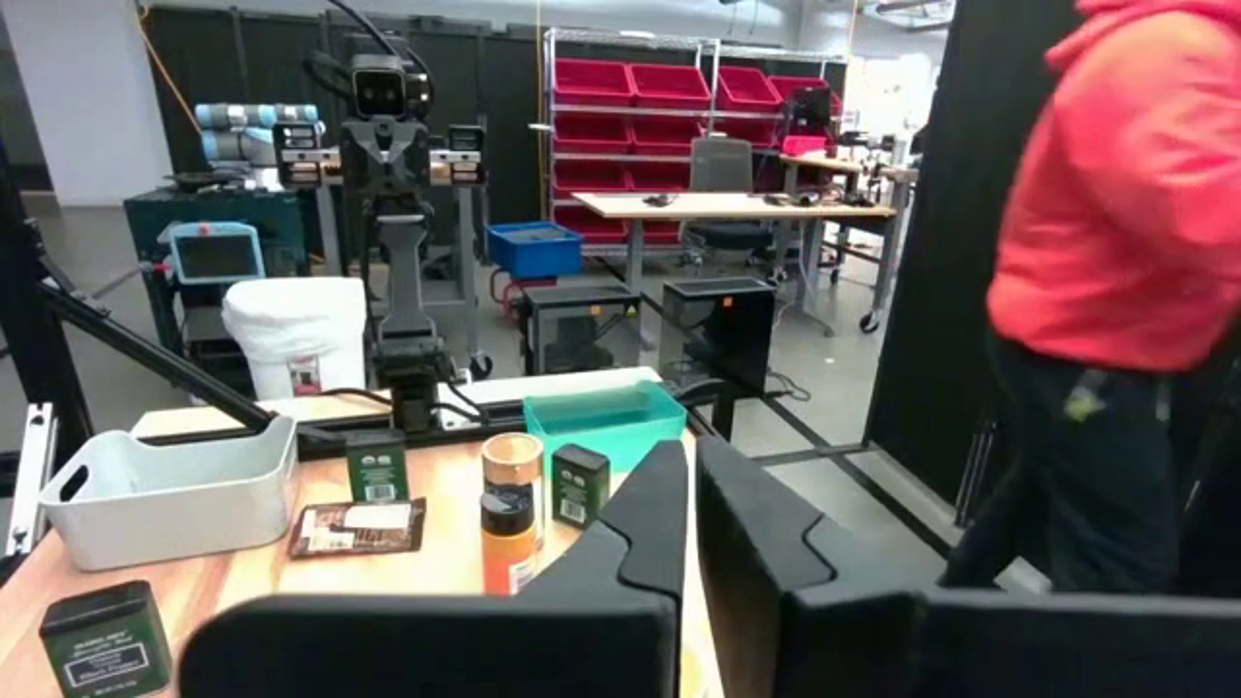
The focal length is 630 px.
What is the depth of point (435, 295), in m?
3.12
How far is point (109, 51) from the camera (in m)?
3.58
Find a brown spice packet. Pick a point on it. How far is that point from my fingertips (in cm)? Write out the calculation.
Where the fingertips would meet: at (685, 458), depth ≈ 10.9 cm
Brown spice packet: at (373, 526), depth ≈ 64.1 cm
Forward = object depth − fingertip depth = 64.1 − 10.9 = 53.2 cm
Right of the fingertips ≈ -26.9 cm
Down from the fingertips ≈ 16.1 cm
Total distance = √(forward² + right² + down²) = √(53.2² + (-26.9)² + 16.1²) = 61.7 cm
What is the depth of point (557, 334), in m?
2.47
